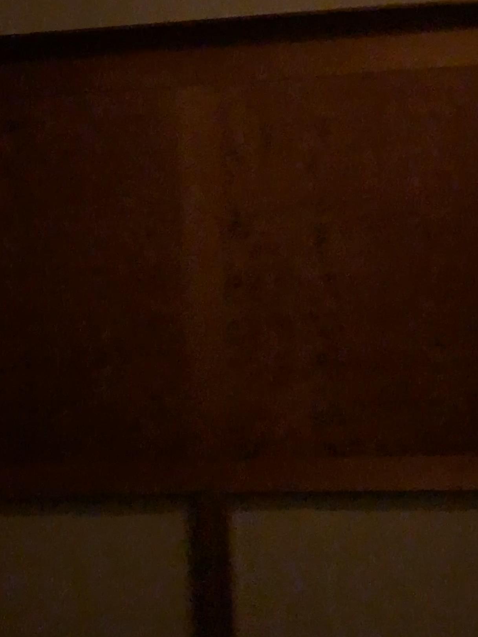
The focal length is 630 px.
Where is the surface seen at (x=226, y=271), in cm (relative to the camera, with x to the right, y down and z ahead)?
(-4, -14, 184)

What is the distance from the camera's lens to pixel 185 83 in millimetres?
1837

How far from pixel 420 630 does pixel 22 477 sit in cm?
126

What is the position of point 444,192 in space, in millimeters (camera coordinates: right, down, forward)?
(593, -365, 1818)

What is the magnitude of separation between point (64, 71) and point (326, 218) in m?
0.89

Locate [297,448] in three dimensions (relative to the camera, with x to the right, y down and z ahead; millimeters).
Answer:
(170, 380, 1843)

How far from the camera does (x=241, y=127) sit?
72.1 inches

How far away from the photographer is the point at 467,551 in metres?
1.86

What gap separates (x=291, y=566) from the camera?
6.14 feet

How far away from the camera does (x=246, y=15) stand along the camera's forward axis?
1843mm

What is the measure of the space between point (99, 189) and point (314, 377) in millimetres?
844

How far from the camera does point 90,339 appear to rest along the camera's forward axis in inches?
73.0

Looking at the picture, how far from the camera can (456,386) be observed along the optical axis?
1.83 metres

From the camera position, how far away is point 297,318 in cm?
184

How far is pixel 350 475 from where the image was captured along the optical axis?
184cm

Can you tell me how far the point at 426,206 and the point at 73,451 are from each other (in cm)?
126

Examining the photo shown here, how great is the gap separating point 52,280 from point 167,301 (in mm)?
349

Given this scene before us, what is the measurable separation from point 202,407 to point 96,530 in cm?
50
